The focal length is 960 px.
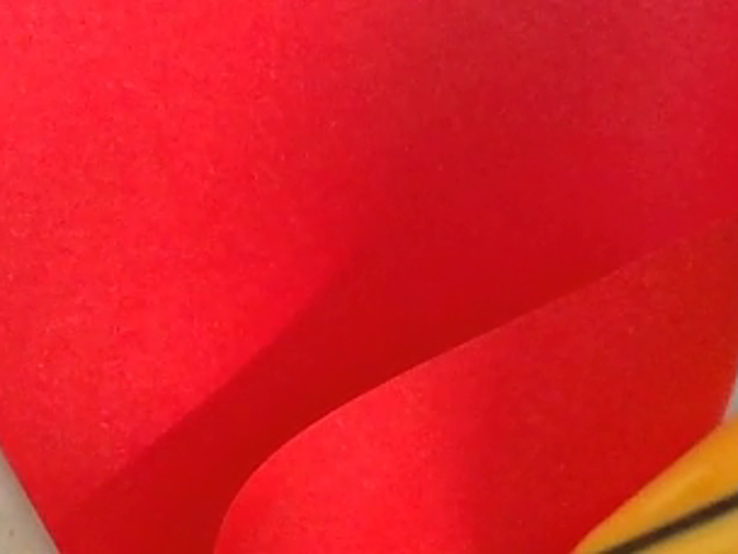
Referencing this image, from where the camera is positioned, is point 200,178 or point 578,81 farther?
point 578,81

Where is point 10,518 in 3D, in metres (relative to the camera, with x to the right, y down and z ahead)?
(-0.032, 0.022, 0.082)

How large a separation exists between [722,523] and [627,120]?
5.5 cm

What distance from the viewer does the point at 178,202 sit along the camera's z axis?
0.09 m

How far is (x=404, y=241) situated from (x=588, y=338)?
0.088 ft

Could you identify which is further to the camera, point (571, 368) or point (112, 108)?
point (571, 368)

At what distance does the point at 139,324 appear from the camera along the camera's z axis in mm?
87

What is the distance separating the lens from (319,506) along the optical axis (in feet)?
0.31

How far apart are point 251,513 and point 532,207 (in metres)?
0.05

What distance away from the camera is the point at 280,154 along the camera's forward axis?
95 millimetres

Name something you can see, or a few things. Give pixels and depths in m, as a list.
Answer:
- sheet [256, 176]: 0.093 m

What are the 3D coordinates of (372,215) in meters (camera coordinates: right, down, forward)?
(0.000, -0.006, 0.100)

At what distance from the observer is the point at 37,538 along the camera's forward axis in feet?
0.27

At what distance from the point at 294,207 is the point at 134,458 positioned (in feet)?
0.10

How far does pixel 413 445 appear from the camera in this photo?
0.331ft

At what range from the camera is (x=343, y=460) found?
0.10 metres

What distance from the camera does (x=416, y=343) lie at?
4.03 inches

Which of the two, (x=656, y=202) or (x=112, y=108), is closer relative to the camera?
(x=112, y=108)
